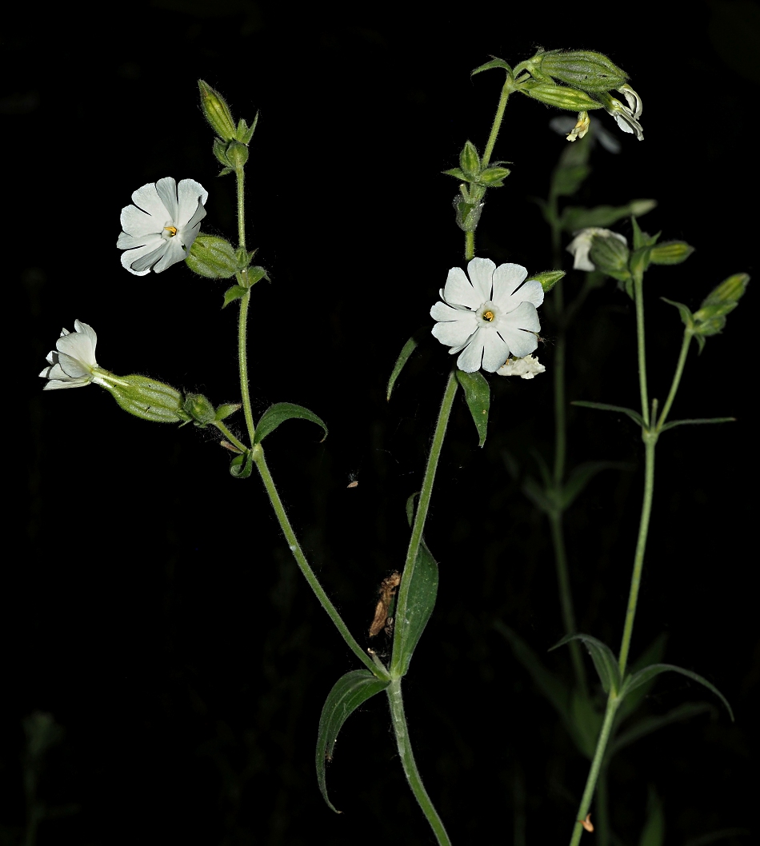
Would the white flower at (487, 314) go between two walls 4.1cm apart?
Answer:
yes
Need to know how long the brown dried fragment on stem is before moving on. Answer in cm. Reply in plain English.
Answer:
It's about 1.9cm long.
How far are the white flower at (487, 314) and the green leaf at (414, 601) from each other? Answer in cm. Reply in plain English.
Answer:
Around 7.8cm.
